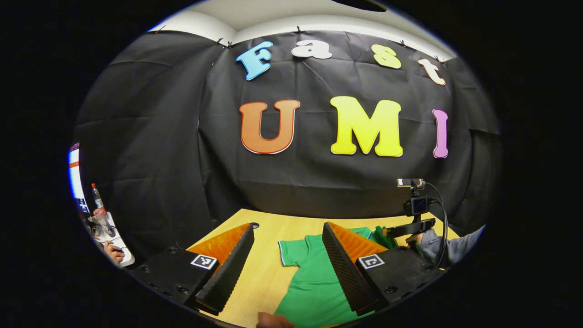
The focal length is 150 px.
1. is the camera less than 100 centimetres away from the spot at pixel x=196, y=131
yes
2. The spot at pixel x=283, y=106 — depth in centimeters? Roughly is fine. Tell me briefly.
Its depth is about 67 centimetres.
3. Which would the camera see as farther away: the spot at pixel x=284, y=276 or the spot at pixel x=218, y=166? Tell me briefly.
The spot at pixel x=218, y=166 is the more distant one.
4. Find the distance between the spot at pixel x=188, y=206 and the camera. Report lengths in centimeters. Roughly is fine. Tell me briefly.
Close to 65 centimetres.
